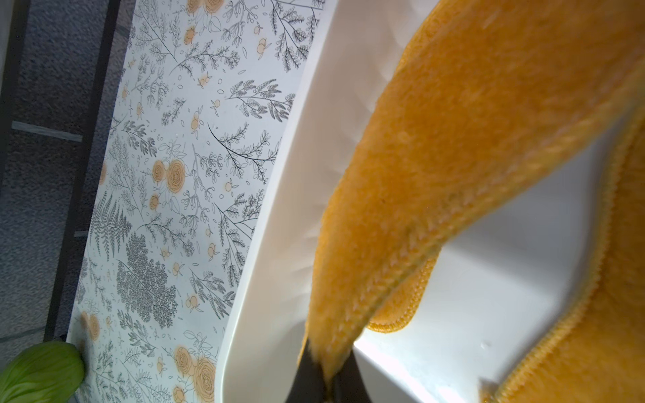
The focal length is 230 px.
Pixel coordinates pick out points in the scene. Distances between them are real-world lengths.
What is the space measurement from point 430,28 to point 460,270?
0.139m

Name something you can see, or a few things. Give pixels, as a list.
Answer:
- fuzzy orange foot-shaped insole (436, 174)

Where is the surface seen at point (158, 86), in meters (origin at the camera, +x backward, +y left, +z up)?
(-0.307, 0.228, 0.148)

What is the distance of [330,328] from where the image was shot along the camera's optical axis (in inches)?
2.65

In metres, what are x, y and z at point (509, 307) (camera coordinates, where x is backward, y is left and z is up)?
(-0.125, -0.102, -0.054)

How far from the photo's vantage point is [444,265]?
0.141m

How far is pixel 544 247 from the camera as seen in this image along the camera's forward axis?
0.120 metres

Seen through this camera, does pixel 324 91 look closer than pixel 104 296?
Yes

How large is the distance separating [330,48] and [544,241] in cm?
14.5

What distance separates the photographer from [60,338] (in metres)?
0.442

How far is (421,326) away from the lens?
14.6 cm

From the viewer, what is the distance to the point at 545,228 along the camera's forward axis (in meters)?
0.120

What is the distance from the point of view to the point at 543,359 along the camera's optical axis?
113mm

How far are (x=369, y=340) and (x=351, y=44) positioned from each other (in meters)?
0.176

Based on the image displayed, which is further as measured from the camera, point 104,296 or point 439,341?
point 104,296

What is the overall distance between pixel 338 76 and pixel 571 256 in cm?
14.7

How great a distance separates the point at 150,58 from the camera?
0.319m

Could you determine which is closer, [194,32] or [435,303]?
[435,303]
